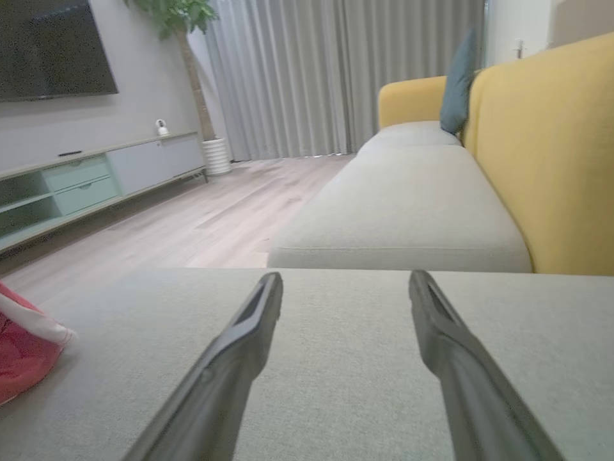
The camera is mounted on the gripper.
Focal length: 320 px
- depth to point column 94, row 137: 9ft
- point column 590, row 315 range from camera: 1ft
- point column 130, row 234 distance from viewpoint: 7ft
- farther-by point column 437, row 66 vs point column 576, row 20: 7ft
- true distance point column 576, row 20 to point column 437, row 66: 8ft
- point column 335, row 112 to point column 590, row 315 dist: 12ft
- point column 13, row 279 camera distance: 6ft
